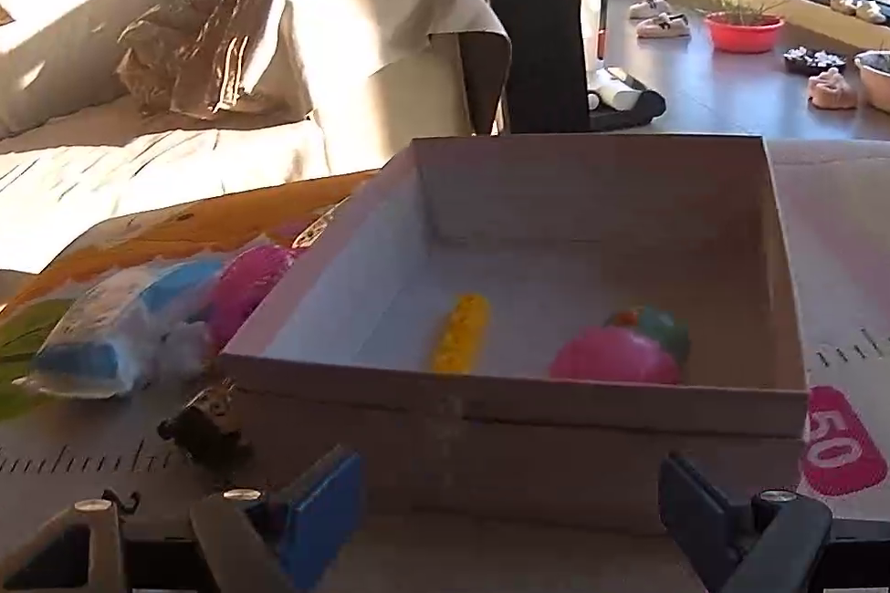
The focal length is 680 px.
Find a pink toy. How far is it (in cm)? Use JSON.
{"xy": [607, 352], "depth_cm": 25.3}
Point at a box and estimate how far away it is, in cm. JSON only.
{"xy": [567, 229], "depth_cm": 38.0}
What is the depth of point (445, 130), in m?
1.014
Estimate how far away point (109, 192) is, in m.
0.895
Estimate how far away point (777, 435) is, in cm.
18.2
